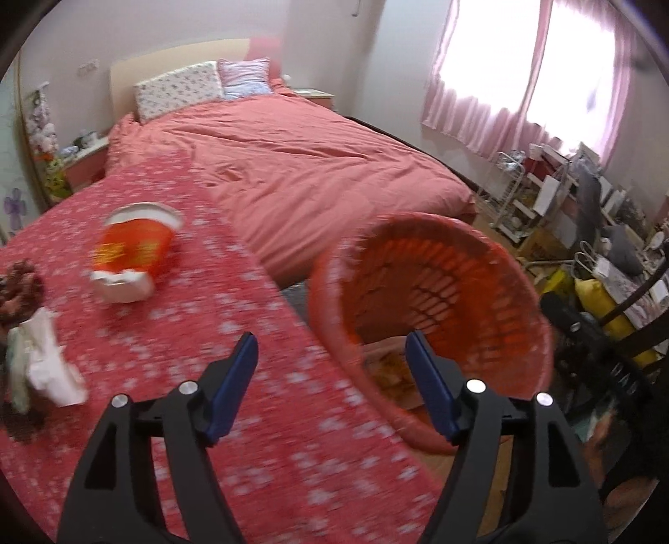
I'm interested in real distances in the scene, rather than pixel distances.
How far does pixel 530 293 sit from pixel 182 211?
42.6cm

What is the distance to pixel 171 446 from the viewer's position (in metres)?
0.045

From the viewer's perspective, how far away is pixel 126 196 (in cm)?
25.5

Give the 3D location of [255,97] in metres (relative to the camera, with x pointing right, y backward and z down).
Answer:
(-0.584, -1.539, -1.325)

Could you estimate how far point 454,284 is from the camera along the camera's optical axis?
0.344 meters

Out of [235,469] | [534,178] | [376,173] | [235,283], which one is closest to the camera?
[235,469]

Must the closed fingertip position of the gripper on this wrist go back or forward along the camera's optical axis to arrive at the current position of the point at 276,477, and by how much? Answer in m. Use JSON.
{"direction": "back", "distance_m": 0.020}

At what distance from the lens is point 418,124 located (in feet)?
7.188

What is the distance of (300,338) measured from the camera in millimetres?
175

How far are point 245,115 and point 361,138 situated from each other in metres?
0.724

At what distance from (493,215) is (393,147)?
116.9 centimetres

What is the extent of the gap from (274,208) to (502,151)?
1992 millimetres

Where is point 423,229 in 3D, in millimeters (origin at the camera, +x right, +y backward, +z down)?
(114, -310, -57)

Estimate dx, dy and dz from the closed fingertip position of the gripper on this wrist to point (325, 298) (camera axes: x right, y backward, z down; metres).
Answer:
(-0.006, -0.080, -0.015)

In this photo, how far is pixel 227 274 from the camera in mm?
202

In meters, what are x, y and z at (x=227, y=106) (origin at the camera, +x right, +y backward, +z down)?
(-0.735, -1.398, -1.167)

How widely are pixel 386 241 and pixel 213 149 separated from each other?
0.968 metres

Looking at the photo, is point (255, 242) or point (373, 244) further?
point (255, 242)

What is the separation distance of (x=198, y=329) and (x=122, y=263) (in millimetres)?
87

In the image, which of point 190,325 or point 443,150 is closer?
point 190,325

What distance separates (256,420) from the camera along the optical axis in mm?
133

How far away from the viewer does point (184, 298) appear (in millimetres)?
179

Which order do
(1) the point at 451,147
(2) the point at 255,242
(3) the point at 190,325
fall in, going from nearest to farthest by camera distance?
(3) the point at 190,325, (2) the point at 255,242, (1) the point at 451,147

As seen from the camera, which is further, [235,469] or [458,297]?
[458,297]

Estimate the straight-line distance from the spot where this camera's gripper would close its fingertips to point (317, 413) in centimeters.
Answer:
5.3

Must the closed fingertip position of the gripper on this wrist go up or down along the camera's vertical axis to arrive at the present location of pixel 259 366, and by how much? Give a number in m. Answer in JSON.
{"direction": "down", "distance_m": 0.026}

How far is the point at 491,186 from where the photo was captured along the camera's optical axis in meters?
1.874
